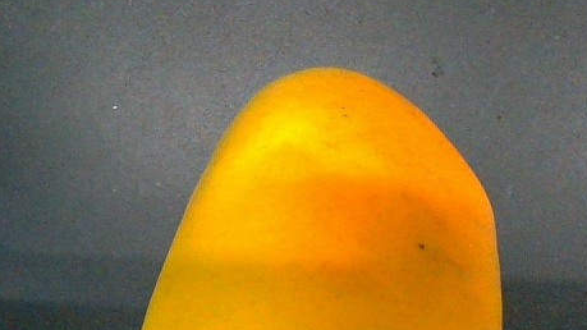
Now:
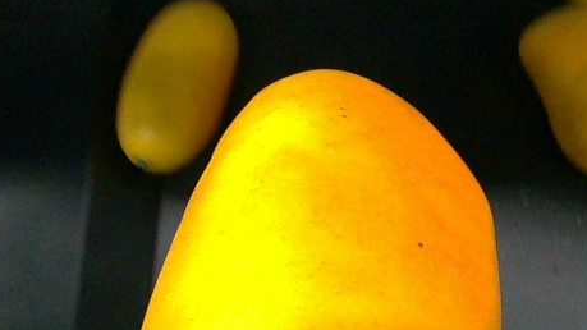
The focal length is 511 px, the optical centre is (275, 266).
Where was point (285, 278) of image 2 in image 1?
moved
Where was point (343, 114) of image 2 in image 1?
moved
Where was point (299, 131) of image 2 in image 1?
moved
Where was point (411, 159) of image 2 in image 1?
moved
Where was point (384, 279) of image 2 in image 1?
moved
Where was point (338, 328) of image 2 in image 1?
moved
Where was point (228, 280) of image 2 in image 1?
moved
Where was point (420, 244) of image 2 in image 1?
moved
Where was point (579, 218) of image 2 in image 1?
out of view
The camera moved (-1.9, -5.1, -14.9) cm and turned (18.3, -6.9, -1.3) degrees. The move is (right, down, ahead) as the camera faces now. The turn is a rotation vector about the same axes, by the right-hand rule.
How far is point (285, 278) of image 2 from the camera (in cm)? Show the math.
Match in image 1: it moved, so can't triangulate
Depth ≈ 6.4 cm
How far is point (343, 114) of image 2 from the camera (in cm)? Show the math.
Match in image 1: it moved, so can't triangulate
Depth ≈ 8.0 cm
